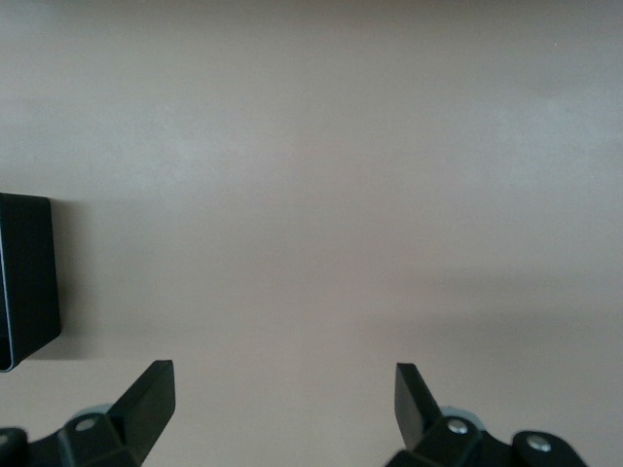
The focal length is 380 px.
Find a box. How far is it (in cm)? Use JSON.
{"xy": [24, 276], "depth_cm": 50.5}
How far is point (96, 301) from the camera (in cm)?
58.0
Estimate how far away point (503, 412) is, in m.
0.57
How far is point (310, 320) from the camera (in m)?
0.57
